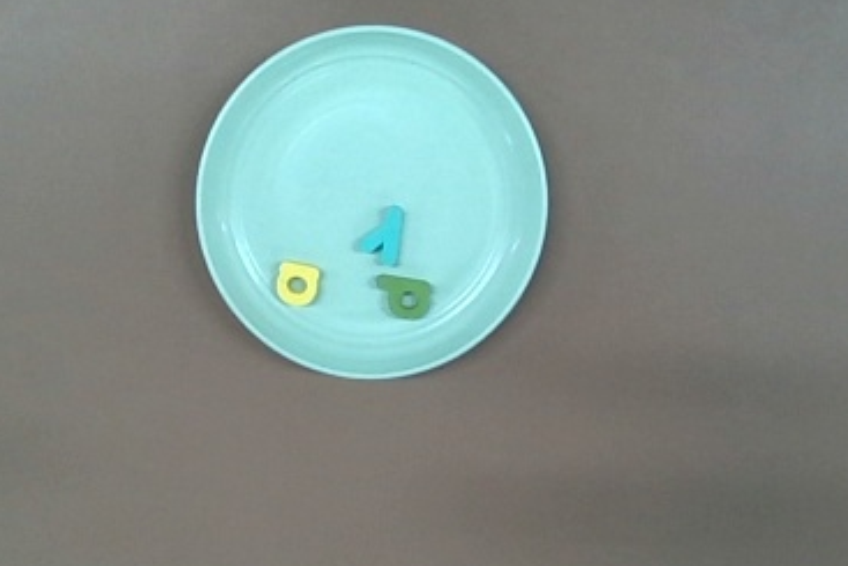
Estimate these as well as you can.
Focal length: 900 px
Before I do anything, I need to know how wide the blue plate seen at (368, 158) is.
Roughly 0.198 m.
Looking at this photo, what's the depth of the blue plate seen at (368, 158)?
The depth is 0.520 m.
